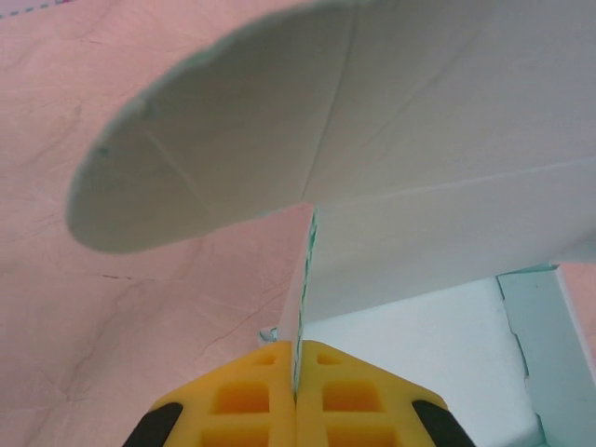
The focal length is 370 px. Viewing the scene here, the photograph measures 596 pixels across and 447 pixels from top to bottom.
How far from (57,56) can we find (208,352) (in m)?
0.264

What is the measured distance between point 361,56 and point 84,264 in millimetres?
220

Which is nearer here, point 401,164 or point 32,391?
point 401,164

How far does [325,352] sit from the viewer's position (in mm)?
83

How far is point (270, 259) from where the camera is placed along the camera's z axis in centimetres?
23.7

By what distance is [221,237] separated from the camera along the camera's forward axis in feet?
0.787

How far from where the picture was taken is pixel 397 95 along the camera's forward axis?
0.076 meters

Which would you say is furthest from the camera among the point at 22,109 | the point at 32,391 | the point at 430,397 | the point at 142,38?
the point at 142,38

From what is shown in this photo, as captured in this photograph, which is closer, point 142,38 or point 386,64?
point 386,64

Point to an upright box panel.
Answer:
(438,242)

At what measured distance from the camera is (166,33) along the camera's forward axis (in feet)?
1.022

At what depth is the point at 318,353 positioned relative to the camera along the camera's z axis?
8.3 centimetres

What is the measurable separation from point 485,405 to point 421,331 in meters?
0.054

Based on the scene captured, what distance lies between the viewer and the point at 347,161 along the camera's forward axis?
0.300 ft

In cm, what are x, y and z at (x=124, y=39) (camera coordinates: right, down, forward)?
(-14.2, -15.6, 30.5)

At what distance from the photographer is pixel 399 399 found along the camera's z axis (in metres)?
0.063

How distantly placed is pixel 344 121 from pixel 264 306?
0.543ft

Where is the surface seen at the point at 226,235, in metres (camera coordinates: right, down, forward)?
(-0.043, 0.007, 0.241)
